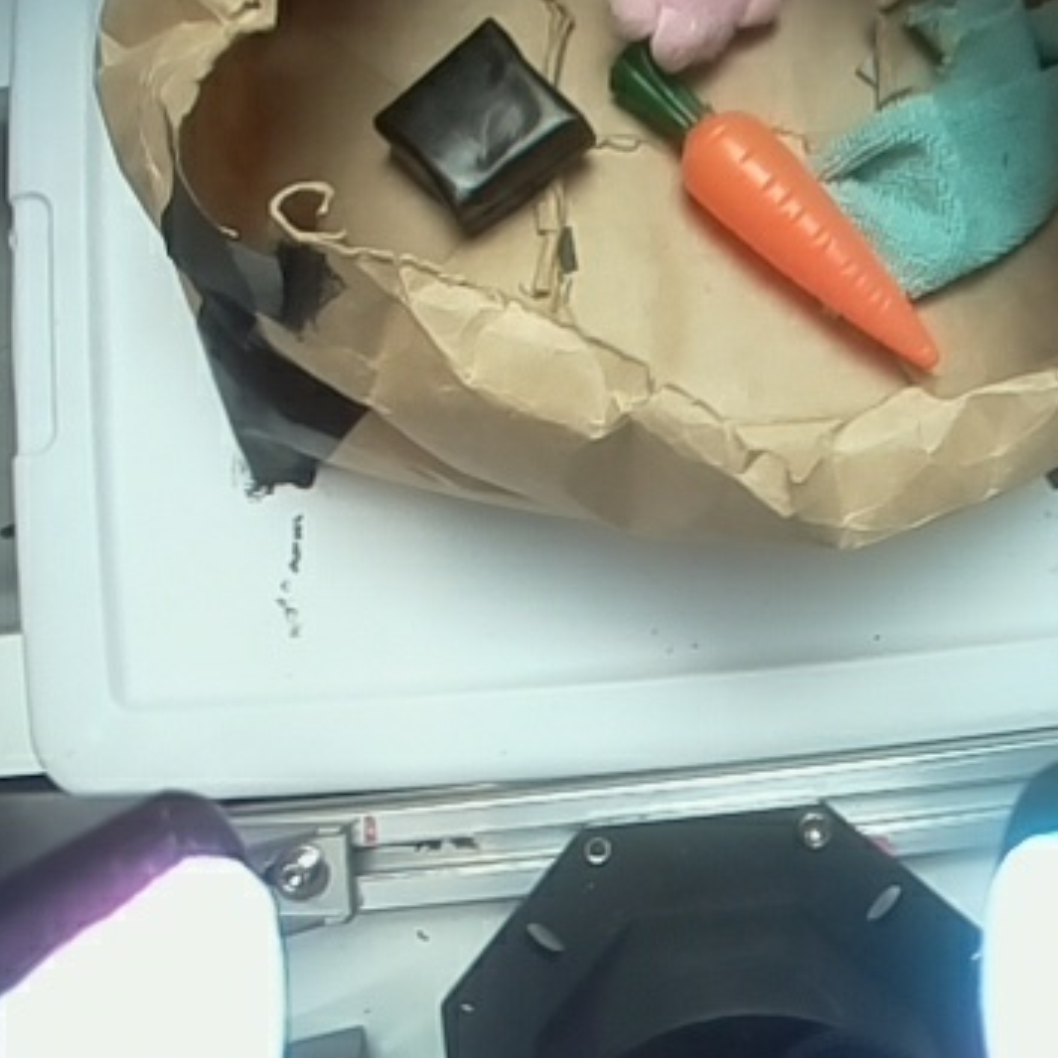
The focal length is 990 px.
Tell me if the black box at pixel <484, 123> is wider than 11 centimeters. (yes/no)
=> No.
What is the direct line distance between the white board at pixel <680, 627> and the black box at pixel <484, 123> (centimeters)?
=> 15.5
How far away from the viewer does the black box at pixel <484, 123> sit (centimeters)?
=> 27.6
